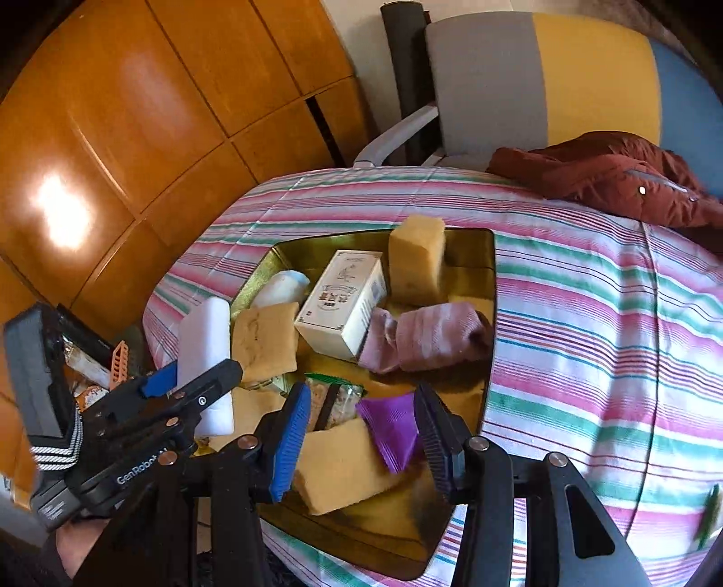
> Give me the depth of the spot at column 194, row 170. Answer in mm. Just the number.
659
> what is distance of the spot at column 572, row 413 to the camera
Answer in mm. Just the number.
155
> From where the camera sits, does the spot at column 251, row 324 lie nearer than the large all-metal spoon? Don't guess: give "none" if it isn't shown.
none
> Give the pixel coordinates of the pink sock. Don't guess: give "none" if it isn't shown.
column 429, row 334
